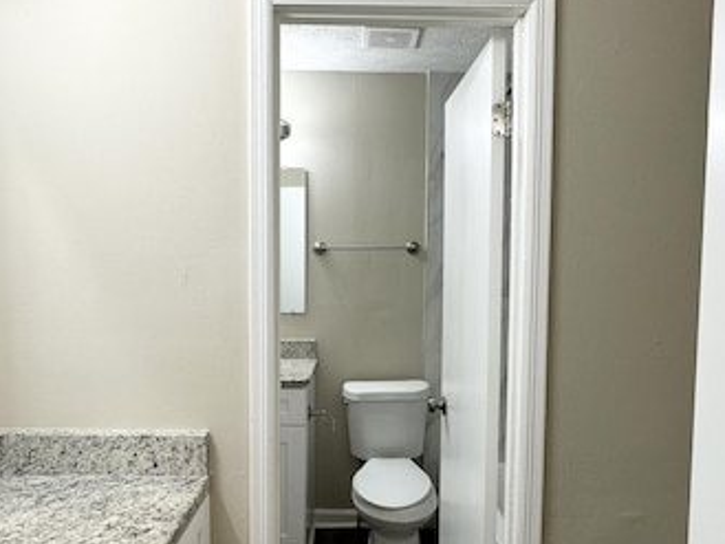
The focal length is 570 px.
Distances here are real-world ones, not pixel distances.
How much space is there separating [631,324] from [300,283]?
1.79 m

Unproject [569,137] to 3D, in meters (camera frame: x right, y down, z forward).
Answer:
(0.49, -0.31, 1.38)

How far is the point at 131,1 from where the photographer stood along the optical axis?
52.6 inches

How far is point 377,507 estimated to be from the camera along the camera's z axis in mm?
2206

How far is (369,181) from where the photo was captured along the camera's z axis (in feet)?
9.64

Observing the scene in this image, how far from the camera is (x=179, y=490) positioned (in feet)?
4.07

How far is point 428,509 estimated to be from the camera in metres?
2.24

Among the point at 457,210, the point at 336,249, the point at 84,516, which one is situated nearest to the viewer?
the point at 84,516

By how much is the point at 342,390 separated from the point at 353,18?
1881 millimetres

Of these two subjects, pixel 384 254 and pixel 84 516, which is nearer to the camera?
pixel 84 516

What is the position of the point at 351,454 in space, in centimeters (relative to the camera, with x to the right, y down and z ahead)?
(-6, 97, 294)

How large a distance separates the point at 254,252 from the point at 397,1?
0.67m

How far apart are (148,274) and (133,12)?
0.60 meters

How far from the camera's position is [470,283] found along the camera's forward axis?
5.49ft

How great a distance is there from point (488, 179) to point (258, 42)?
659 millimetres

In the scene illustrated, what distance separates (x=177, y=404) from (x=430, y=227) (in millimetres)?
1843

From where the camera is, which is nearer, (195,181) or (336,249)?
(195,181)

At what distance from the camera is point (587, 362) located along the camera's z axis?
1.39 meters

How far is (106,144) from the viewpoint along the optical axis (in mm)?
1342

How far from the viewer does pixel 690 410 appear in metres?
1.40

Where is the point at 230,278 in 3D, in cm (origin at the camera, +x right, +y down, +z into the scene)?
(-32, 2, 136)

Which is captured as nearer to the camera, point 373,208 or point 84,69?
point 84,69

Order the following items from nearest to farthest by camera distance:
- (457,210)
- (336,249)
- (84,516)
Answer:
1. (84,516)
2. (457,210)
3. (336,249)
